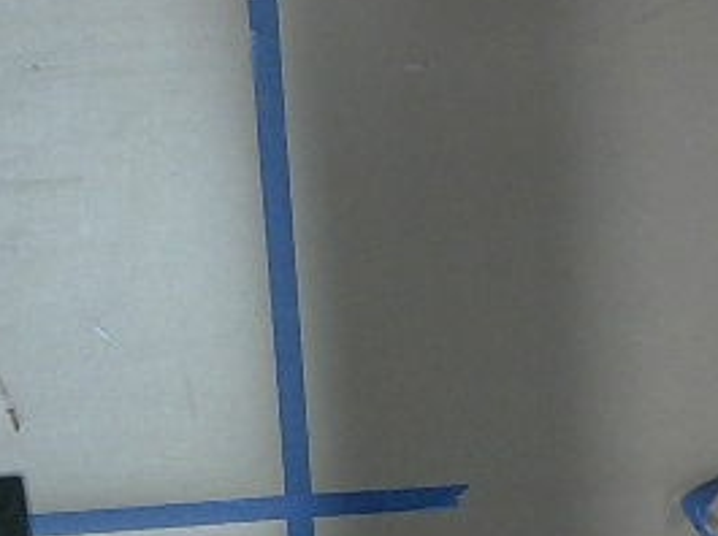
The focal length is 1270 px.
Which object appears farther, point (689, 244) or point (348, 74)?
point (689, 244)

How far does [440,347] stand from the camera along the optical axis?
46.7 cm

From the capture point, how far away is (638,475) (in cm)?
48.9

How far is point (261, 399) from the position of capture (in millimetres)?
471

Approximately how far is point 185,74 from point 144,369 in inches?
4.38

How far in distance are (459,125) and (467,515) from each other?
15.4cm

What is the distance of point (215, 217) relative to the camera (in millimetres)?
446

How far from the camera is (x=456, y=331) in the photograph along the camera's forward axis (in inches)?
18.32

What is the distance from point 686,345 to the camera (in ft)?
1.55

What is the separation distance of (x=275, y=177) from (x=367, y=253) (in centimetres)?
4.3

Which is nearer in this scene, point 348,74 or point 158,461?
point 348,74

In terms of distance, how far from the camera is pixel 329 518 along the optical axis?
0.49 metres

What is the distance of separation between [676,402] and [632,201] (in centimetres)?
8.1

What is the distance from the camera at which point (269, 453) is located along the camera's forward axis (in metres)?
0.48

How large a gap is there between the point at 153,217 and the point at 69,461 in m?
0.10

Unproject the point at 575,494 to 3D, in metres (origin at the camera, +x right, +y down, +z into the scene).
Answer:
(0.082, 0.086, 0.491)

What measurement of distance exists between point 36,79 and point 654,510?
0.28m

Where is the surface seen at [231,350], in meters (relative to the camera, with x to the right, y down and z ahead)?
(-0.047, 0.030, 0.464)

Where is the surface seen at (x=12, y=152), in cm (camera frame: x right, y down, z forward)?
(-12.0, -4.0, 43.4)

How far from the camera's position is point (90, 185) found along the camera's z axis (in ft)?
1.44
